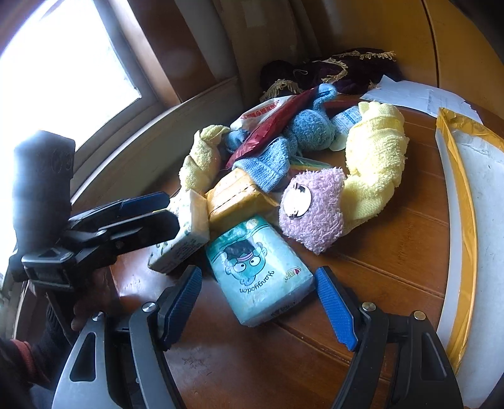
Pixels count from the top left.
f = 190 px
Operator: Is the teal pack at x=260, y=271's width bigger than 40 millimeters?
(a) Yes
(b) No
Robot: (a)
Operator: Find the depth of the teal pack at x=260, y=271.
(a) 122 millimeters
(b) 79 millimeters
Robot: (a)
